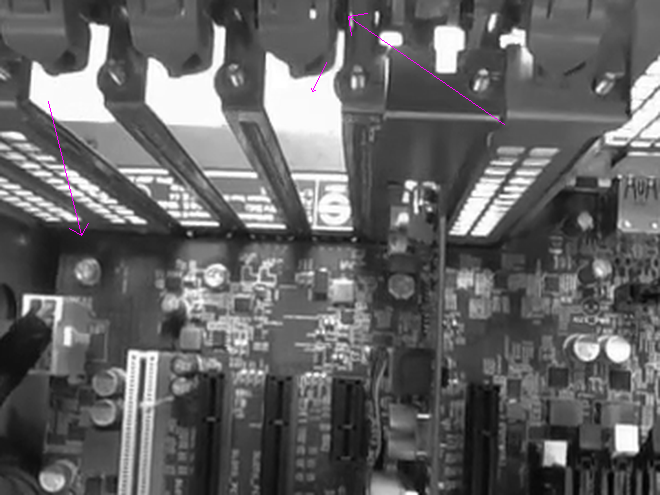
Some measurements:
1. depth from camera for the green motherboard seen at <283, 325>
It's 8.9 inches away.
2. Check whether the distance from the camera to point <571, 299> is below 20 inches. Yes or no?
Yes
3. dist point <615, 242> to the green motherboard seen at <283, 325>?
My estimate is 4.2 inches.
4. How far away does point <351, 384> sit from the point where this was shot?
8.5 inches.
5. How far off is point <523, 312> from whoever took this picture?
It's 8.8 inches away.
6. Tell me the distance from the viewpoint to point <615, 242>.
The depth is 8.8 inches.
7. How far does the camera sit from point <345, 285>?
Looks like 8.9 inches.
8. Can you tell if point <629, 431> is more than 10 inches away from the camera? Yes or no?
No
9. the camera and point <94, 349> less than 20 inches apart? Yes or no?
Yes
